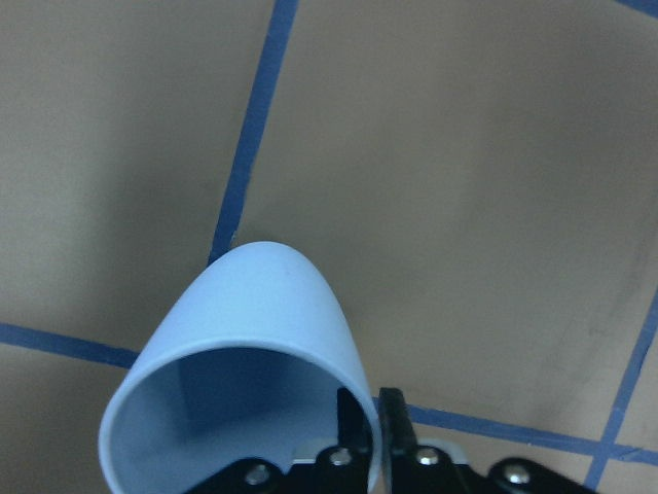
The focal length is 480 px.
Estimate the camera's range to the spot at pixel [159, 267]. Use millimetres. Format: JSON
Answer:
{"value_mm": 226}
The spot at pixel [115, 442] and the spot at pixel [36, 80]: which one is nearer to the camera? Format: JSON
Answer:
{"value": "spot at pixel [115, 442]"}
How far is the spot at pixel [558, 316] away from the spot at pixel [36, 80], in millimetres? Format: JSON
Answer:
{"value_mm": 279}
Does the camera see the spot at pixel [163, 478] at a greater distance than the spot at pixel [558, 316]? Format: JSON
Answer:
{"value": false}
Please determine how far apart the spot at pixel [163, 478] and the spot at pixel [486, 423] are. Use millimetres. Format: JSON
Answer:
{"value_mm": 186}
